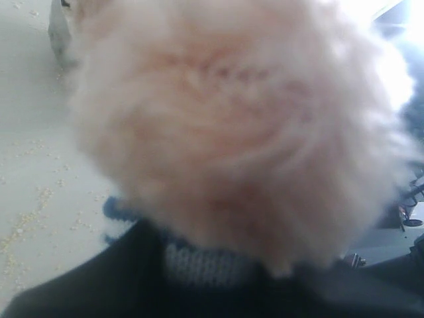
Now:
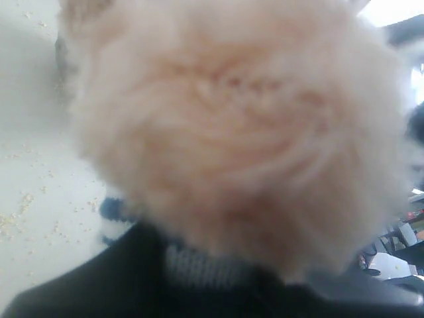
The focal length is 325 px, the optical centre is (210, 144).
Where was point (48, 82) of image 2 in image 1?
[49, 73]
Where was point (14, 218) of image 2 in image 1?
[35, 216]
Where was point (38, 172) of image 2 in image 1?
[52, 166]
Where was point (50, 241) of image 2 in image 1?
[74, 233]
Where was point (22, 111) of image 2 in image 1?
[27, 107]
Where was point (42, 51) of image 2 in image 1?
[38, 41]
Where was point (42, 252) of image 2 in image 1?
[67, 244]
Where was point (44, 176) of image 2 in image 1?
[58, 170]
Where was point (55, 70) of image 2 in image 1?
[55, 60]
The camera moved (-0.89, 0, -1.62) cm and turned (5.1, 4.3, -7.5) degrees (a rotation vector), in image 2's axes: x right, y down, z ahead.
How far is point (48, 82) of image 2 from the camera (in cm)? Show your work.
In image 1: (49, 73)
Lens distortion: small
Corrected for the turn = (49, 73) rotated by (-5.1, -4.3, 7.5) degrees = (30, 78)
Shift in x = 30 − 48 = -18 px
Pixels from centre = 30 − 210 = -180 px
Depth = (focal length × move right − pixels from centre × move ahead) ÷ shift = (325 × (-0.89) − (-180) × (-1.62)) ÷ (-18) = (-289.25 − 291.6) ÷ (-18) = -580.85 ÷ (-18) = 32.3 cm
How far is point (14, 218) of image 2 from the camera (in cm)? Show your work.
In image 1: (35, 216)
Lens distortion: small
Corrected for the turn = (35, 216) rotated by (-5.1, -4.3, 7.5) degrees = (-13, 224)
Shift in x = -13 − 14 = -27 px
Pixels from centre = -13 − 210 = -223 px
Depth = (focal length × move right − pixels from centre × move ahead) ÷ shift = (325 × (-0.89) − (-223) × (-1.62)) ÷ (-27) = (-289.25 − 361.26) ÷ (-27) = -650.51 ÷ (-27) = 24.1 cm
